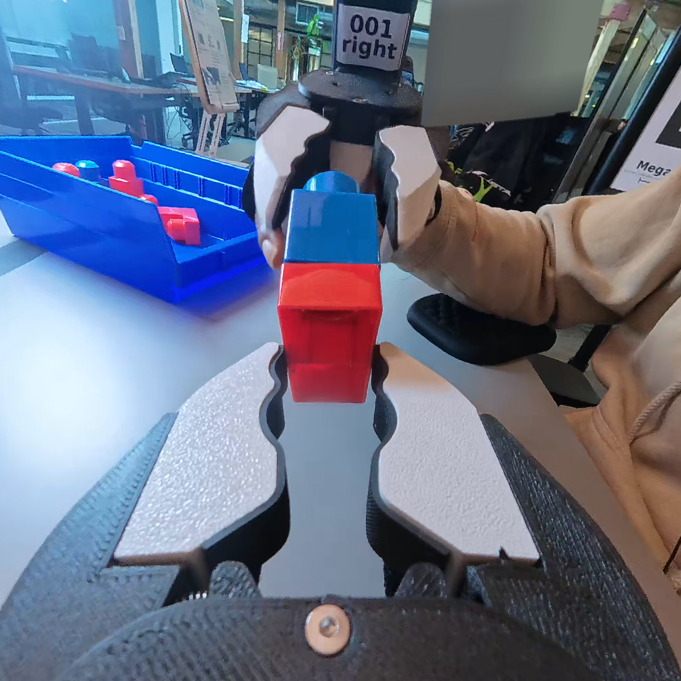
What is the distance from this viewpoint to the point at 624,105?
790 millimetres

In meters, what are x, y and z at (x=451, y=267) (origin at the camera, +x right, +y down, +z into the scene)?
(0.108, -0.069, 0.379)

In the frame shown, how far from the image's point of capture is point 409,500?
0.230 ft

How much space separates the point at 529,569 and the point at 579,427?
341 mm

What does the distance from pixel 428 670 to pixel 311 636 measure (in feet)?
0.050

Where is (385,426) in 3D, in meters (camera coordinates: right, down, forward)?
(0.012, 0.024, 0.101)

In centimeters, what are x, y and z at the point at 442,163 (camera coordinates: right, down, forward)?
(5.0, -8.5, 19.3)

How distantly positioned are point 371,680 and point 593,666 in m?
0.030

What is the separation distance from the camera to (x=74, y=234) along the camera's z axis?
405 mm

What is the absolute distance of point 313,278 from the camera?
0.387ft

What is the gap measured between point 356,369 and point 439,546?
3.10 inches

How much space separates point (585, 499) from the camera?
260 millimetres

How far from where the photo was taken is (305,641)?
45 millimetres

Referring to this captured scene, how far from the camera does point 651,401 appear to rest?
0.306 metres

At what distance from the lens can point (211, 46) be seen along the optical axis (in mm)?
1072

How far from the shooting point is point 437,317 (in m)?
0.430

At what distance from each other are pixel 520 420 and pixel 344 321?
270 millimetres

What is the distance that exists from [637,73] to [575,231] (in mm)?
615
